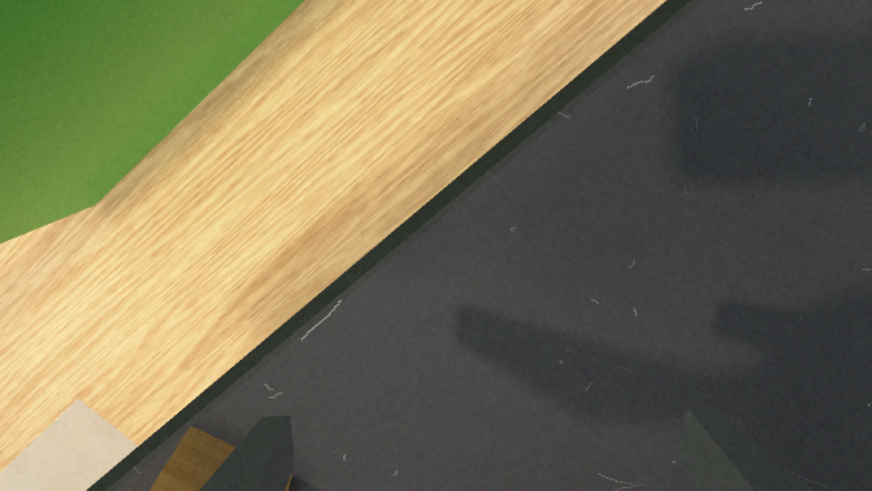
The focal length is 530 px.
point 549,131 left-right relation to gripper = Right
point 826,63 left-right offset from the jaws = Right 0.113m
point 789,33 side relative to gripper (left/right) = Right
